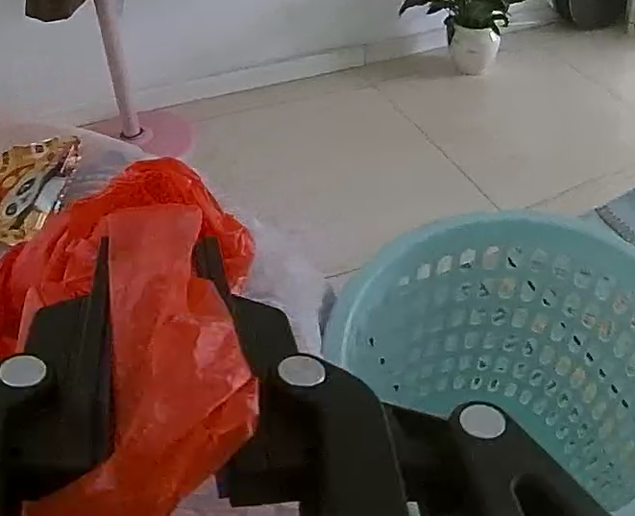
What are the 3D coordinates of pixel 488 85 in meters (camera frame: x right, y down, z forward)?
(0.608, -0.552, 1.926)

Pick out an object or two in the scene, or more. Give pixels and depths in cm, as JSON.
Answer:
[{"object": "orange plastic bag", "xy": [144, 357], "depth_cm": 8.4}, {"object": "teal basket", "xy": [528, 357], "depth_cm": 51.1}]

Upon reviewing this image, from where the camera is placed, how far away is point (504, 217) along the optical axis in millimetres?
450

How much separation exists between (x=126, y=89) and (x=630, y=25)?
7.032 feet

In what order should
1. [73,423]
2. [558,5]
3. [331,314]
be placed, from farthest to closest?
[558,5]
[331,314]
[73,423]

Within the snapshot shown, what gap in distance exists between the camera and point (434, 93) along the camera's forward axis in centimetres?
189.2

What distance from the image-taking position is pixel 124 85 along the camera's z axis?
5.063 ft

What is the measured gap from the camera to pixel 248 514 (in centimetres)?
20.9

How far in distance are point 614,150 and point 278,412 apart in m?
1.838

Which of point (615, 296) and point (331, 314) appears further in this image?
point (615, 296)

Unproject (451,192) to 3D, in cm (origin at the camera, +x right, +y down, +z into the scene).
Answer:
(35.5, -15.5, 152.5)

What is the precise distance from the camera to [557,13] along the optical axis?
7.454 feet

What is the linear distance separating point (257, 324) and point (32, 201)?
0.887ft

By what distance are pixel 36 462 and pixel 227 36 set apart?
188.9 cm

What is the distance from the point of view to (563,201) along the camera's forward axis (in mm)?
1494

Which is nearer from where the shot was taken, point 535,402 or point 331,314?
point 331,314

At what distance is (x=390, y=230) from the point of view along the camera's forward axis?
4.683ft

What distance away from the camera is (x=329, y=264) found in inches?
53.07
